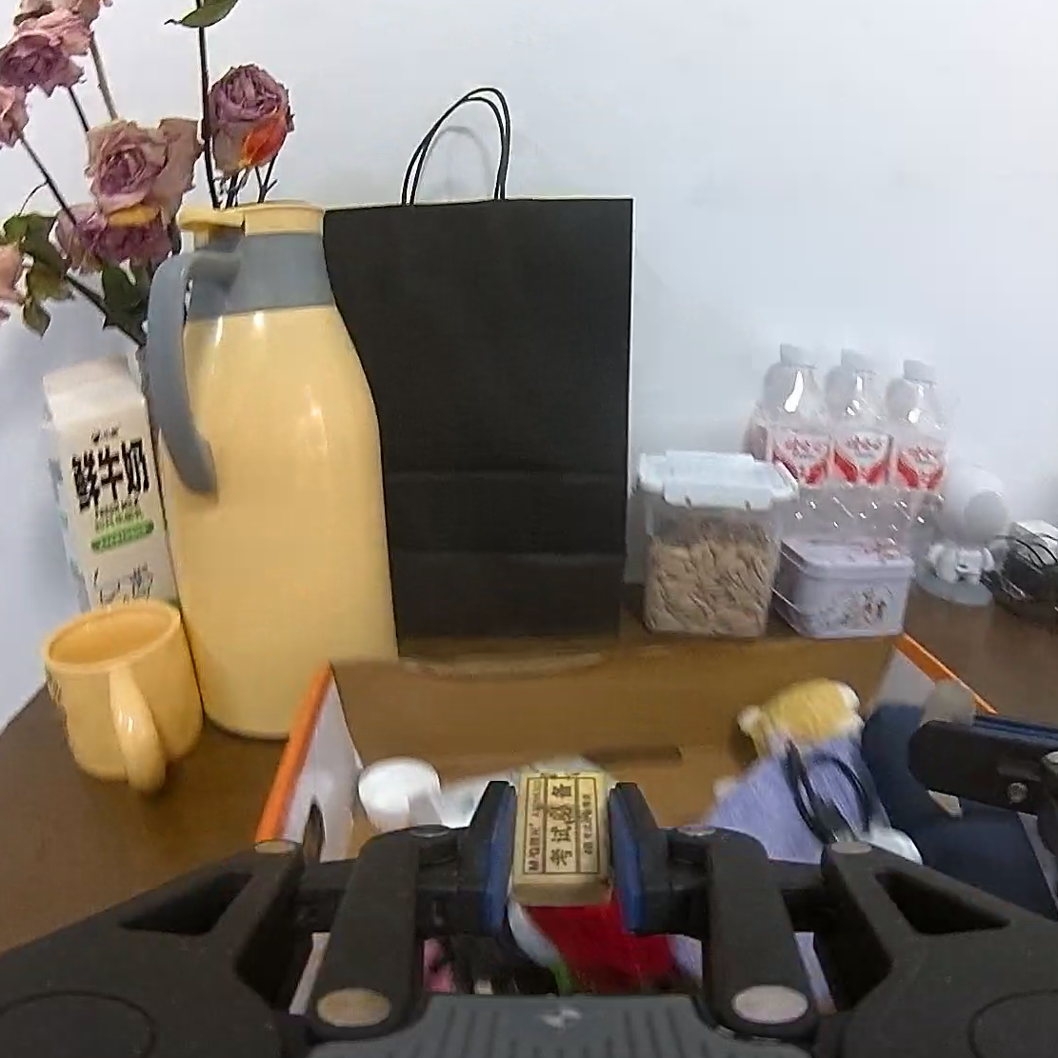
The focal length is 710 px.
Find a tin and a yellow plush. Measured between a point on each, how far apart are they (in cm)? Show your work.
Tin: pixel (847, 589), depth ≈ 53.9 cm
Yellow plush: pixel (808, 704), depth ≈ 35.3 cm
Offset in the image plane ≈ 12.1 cm
Depth offset = 53.9 − 35.3 = 18.6 cm
Straight-line distance = √(offset in the image plane² + depth offset²) = √(12.1² + 18.6²) = 22.2 cm
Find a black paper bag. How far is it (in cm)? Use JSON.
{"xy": [494, 418], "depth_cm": 49.1}
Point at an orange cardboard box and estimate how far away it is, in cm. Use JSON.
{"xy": [296, 751], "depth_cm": 27.8}
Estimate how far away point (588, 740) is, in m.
0.391
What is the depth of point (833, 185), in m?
0.523
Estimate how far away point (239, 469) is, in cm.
34.3
